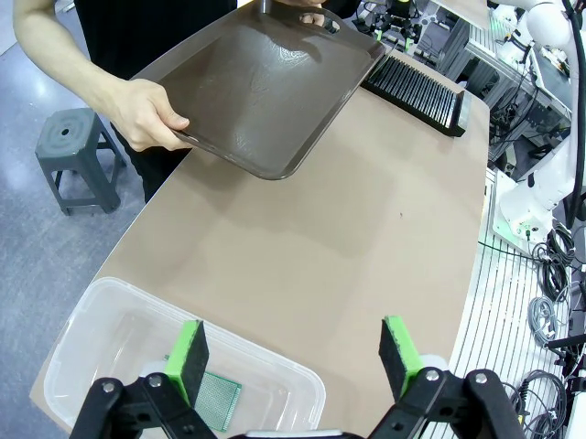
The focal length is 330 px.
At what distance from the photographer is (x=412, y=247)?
0.59m

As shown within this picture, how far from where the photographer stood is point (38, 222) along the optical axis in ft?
4.20

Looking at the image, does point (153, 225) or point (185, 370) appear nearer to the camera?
point (185, 370)

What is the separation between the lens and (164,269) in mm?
484

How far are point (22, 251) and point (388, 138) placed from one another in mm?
1633

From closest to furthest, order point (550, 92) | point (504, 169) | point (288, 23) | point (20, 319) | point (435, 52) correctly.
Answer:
1. point (288, 23)
2. point (20, 319)
3. point (550, 92)
4. point (504, 169)
5. point (435, 52)

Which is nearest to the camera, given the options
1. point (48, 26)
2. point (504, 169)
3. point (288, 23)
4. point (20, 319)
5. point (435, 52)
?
point (48, 26)

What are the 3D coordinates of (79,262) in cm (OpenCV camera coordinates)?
(-95.7, 17.7, 125.4)

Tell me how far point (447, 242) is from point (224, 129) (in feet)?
1.53

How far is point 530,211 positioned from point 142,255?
95.0cm

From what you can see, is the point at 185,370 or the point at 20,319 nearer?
the point at 185,370

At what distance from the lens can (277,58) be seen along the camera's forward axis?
0.51 meters

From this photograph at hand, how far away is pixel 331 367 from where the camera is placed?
0.47 metres

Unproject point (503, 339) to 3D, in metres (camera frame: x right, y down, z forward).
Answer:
(0.532, 0.295, 0.683)

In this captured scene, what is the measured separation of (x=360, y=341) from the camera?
493 mm

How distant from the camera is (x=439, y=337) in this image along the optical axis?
0.52m

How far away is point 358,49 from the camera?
0.55 metres

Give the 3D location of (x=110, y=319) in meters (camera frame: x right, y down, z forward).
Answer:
(-0.269, 0.141, 0.419)

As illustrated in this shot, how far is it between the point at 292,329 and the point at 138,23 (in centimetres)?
56.7

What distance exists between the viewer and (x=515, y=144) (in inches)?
85.99

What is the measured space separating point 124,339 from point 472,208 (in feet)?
2.37

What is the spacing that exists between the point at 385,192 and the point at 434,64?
7.695ft

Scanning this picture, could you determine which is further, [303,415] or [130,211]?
[130,211]
